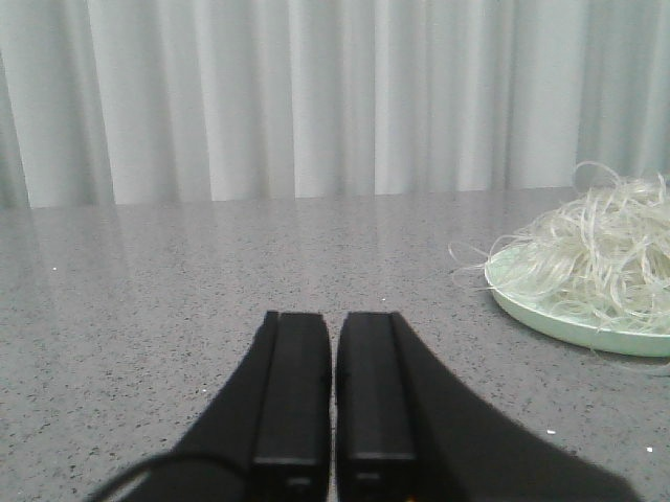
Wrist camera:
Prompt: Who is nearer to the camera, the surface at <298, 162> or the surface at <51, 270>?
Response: In the depth comparison of the surface at <298, 162> and the surface at <51, 270>, the closer one is the surface at <51, 270>.

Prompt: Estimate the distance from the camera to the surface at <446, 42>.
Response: Seen from the camera, the surface at <446, 42> lies at a depth of 0.750 metres.

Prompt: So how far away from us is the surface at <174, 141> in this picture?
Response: The surface at <174, 141> appears at a camera distance of 0.799 metres.

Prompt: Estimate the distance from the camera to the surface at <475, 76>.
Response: Measured from the camera, the surface at <475, 76> is 0.745 metres away.

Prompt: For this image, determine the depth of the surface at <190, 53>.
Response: The surface at <190, 53> sits 0.749 metres from the camera.

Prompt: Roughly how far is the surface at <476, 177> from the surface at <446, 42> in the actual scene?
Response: A straight line from the surface at <476, 177> to the surface at <446, 42> would be 0.204 metres long.

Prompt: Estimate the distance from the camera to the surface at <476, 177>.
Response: Relative to the camera, the surface at <476, 177> sits at a depth of 0.792 metres.

